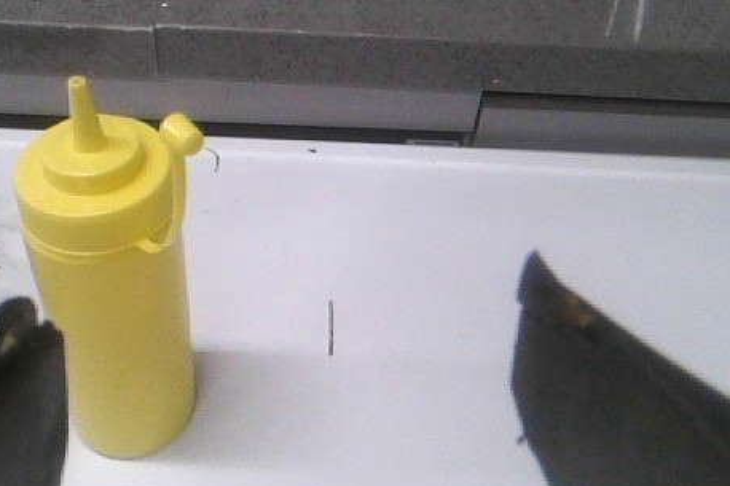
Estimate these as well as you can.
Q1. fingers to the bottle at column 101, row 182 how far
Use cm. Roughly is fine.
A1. 18 cm

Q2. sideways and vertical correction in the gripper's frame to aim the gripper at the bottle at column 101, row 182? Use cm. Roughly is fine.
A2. 6 cm left; 5 cm down

